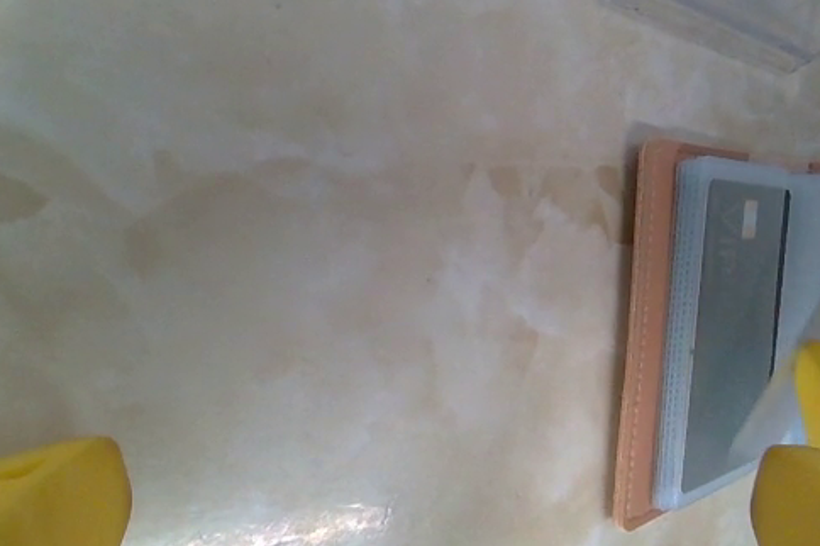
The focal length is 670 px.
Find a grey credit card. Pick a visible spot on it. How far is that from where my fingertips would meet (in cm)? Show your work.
Where the fingertips would meet: pixel (440, 476), depth ≈ 9.4 cm
Grey credit card: pixel (744, 214), depth ≈ 18.9 cm
Forward = object depth - fingertip depth = 18.9 - 9.4 = 9.5 cm
Right of the fingertips ≈ 8.7 cm
Down from the fingertips ≈ -3.9 cm
Distance = sqrt(forward^2 + right^2 + down^2) = sqrt(9.5^2 + 8.7^2 + (-3.9)^2) = 13.5 cm
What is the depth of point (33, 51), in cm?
9.2
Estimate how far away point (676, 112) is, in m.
0.188
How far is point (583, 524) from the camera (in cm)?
17.4
